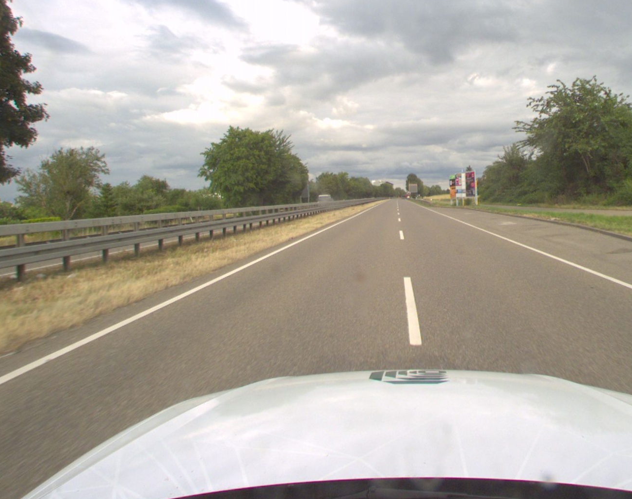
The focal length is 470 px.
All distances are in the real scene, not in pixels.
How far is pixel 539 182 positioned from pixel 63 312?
49.4 m

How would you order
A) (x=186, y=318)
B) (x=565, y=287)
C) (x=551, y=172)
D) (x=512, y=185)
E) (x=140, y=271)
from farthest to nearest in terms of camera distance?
(x=512, y=185)
(x=551, y=172)
(x=140, y=271)
(x=565, y=287)
(x=186, y=318)

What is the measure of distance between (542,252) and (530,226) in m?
9.15

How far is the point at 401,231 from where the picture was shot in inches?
780

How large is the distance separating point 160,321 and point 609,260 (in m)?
8.75

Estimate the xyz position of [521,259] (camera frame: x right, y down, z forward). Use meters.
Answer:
(4.73, 0.24, 10.18)

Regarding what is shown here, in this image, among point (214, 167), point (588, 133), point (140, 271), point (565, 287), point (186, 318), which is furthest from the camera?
point (214, 167)

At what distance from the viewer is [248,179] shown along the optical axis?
6540 centimetres

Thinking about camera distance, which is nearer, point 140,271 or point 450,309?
point 450,309

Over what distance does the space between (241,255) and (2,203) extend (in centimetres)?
5654

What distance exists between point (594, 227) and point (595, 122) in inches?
798

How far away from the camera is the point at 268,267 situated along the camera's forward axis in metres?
10.7

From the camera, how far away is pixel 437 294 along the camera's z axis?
279 inches

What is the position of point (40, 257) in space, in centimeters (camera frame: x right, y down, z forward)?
(-503, 6, 1008)

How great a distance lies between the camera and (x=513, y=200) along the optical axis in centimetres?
5035

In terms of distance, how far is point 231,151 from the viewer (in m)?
60.3

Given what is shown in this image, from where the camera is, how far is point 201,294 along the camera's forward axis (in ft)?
26.3

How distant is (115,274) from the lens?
10.0 metres

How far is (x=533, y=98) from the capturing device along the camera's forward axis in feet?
110

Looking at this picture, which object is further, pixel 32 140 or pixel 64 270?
pixel 32 140

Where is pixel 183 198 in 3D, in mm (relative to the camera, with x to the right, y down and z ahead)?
(-16454, -6910, 64934)

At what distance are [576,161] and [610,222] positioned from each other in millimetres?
25410

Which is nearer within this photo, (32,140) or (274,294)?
(274,294)
